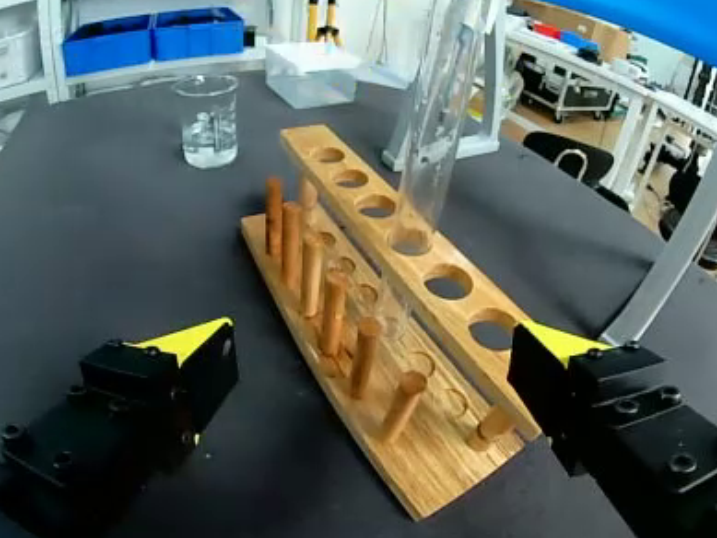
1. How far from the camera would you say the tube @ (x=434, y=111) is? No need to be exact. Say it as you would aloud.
Five inches
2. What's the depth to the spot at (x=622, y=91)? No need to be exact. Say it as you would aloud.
Fifty-one inches
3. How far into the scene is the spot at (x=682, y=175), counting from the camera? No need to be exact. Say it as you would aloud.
Thirty-three inches
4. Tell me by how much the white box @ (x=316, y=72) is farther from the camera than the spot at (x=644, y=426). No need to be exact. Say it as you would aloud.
Seventeen inches
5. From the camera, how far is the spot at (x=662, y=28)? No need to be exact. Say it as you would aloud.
Six inches
